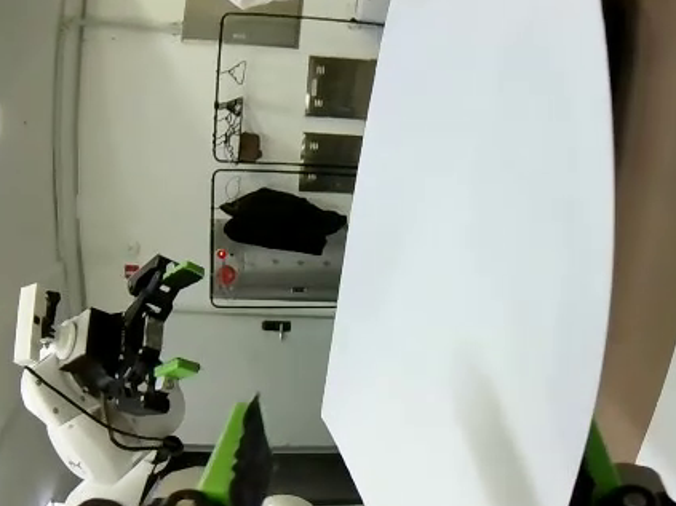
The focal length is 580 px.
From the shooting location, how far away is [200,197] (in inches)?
168.59

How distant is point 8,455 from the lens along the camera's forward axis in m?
3.174

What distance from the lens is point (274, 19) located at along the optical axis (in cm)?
387.7

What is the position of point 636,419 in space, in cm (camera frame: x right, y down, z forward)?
(18.3, 10.5, 31.5)

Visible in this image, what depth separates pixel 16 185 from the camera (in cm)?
324.7

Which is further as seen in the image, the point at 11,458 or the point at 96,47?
the point at 96,47

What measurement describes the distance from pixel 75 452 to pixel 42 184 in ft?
11.875

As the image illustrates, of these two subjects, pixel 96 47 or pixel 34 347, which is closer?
pixel 34 347

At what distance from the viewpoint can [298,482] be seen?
5.197 meters

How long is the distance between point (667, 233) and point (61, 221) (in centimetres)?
434.5

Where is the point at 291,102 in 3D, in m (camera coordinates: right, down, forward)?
(-0.350, -1.087, 4.111)

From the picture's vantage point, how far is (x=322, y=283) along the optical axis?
4.670 m

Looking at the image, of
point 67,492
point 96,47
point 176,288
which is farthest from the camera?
point 67,492

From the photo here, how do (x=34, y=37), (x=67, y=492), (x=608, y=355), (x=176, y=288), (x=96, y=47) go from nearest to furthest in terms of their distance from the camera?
(x=608, y=355)
(x=176, y=288)
(x=34, y=37)
(x=96, y=47)
(x=67, y=492)

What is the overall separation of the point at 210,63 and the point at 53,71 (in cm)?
114.1

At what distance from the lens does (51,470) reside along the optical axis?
12.802 ft

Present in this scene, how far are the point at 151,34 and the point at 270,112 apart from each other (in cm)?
107.5

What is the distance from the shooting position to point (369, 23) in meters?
3.771

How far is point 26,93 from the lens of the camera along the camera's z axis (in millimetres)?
3197

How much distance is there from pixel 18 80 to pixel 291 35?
1913 mm

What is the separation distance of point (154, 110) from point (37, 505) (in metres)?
3.016

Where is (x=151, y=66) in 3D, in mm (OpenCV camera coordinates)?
(-1387, -1342, 3927)

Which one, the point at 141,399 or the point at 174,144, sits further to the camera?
the point at 174,144
